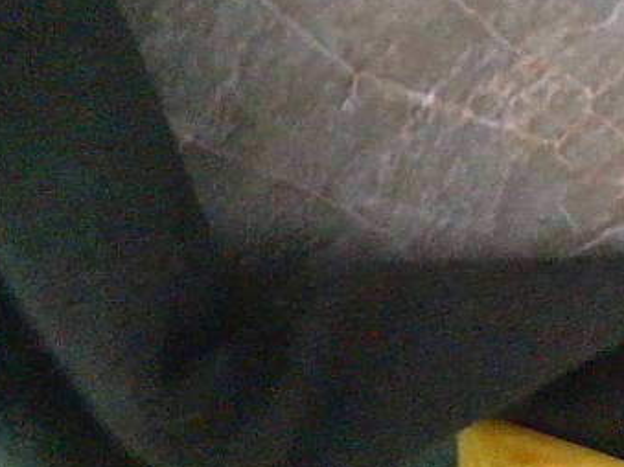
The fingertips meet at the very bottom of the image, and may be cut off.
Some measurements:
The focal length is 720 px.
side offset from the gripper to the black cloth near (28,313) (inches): left 1.4
